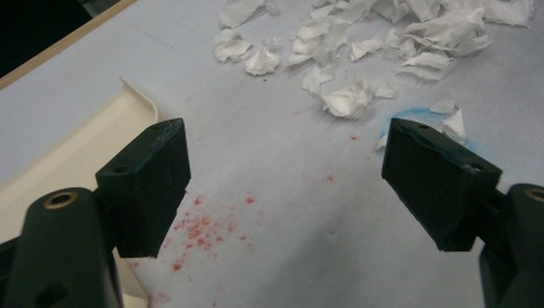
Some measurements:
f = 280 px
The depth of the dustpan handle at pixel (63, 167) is 21 centimeters.
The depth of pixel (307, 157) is 16 centimeters.
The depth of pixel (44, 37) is 135 centimeters.
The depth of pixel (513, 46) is 17 centimeters.
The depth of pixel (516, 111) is 15 centimeters.
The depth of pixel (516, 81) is 15 centimeters.
